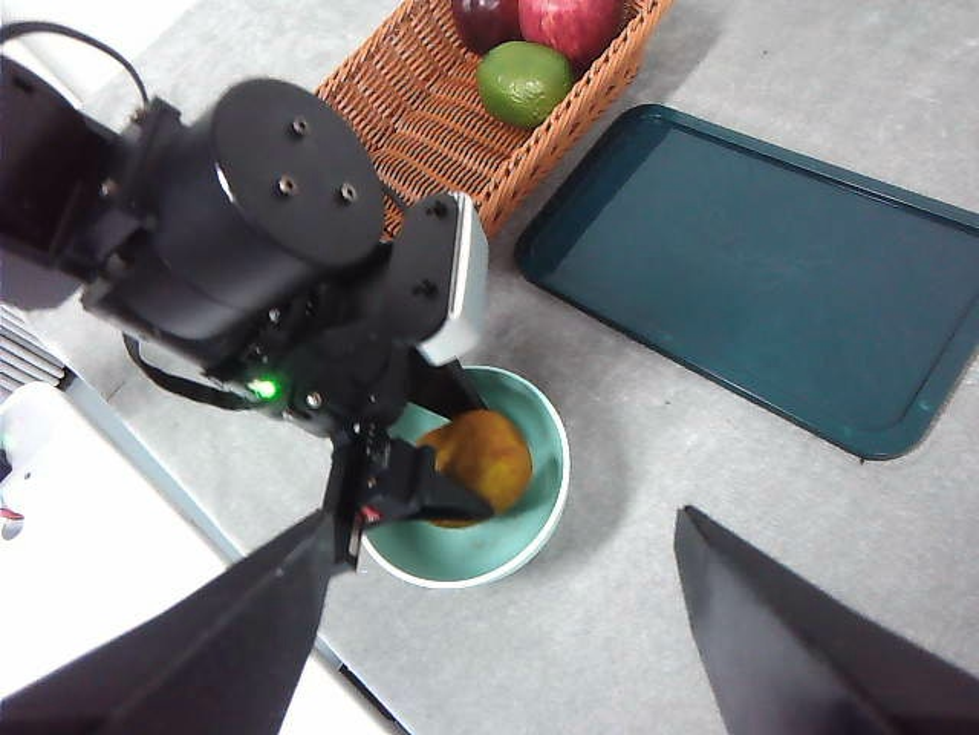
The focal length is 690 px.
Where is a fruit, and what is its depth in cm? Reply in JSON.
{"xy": [474, 461], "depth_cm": 34.4}
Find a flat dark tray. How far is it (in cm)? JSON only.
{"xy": [765, 276], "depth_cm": 41.7}
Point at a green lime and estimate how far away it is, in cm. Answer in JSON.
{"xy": [526, 81], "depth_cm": 46.6}
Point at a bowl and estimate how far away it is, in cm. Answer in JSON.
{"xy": [545, 493], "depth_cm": 36.3}
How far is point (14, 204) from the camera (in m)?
0.20
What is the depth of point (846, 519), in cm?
35.0
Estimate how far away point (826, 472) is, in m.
0.36
